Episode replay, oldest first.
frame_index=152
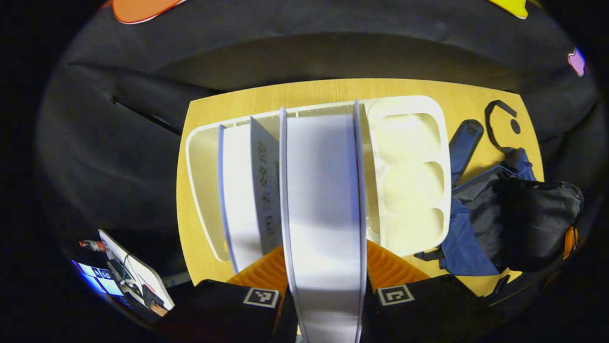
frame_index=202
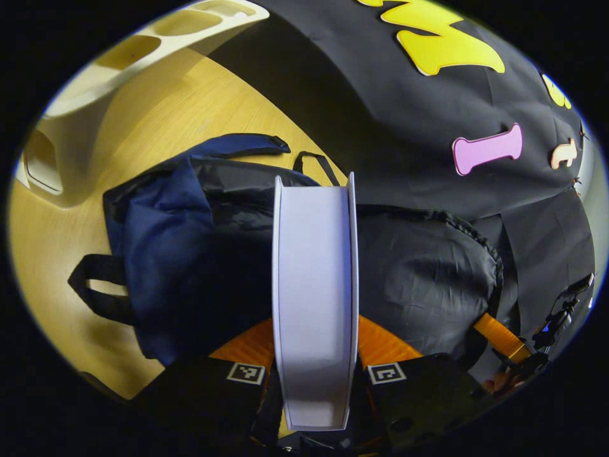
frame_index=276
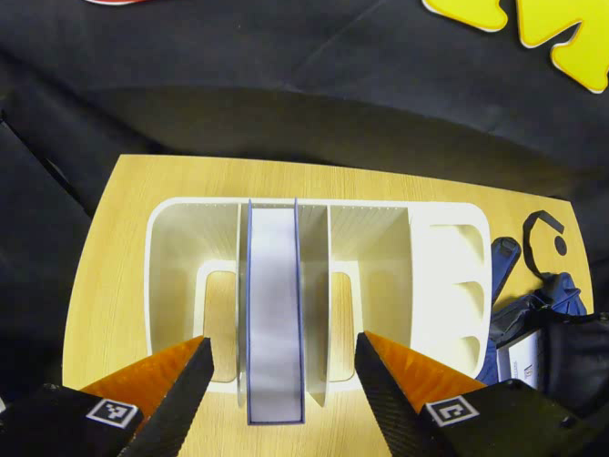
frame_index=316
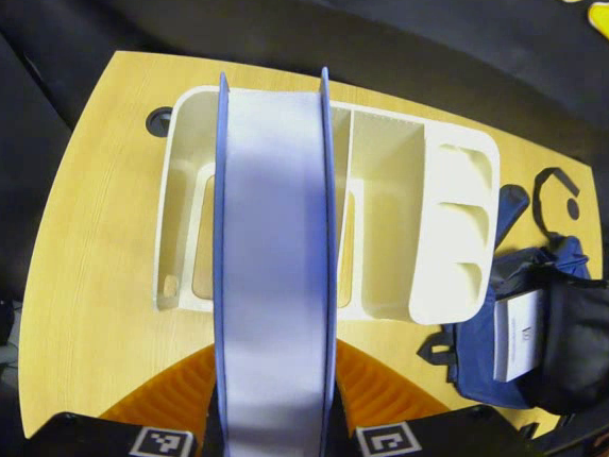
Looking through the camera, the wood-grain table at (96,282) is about 36.7 cm away.
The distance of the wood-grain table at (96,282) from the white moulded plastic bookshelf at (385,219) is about 37.3 cm.
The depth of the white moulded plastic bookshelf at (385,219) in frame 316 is 39.4 cm.
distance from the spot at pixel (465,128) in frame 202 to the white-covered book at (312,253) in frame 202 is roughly 53.6 cm
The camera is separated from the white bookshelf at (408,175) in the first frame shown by 19.7 cm.
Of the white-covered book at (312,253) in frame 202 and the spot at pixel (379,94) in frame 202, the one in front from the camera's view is the white-covered book at (312,253) in frame 202.
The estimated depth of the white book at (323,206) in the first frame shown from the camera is 9.7 cm.
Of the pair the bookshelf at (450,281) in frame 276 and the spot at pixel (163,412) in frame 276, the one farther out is the bookshelf at (450,281) in frame 276.
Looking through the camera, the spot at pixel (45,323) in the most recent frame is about 33.4 cm away.
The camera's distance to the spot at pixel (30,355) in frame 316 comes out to 31.7 cm.
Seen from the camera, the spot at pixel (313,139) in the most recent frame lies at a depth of 11.6 cm.
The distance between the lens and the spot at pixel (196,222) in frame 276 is 27.8 cm.
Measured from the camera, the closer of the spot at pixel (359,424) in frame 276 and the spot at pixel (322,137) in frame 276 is the spot at pixel (359,424) in frame 276.
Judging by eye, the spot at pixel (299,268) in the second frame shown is 9.7 cm from the camera.
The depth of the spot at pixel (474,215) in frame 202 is 59.5 cm.
